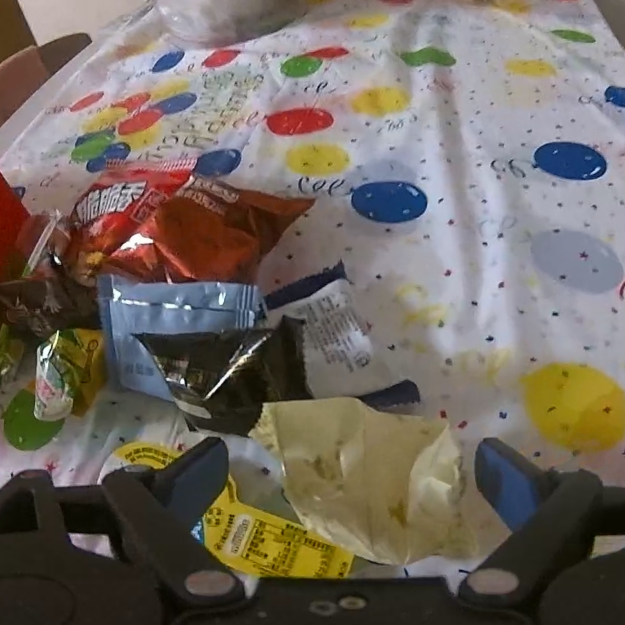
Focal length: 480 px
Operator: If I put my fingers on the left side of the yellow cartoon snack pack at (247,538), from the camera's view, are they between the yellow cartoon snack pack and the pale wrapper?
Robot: No
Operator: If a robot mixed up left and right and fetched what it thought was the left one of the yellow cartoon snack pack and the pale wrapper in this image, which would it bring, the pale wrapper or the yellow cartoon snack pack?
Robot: The pale wrapper
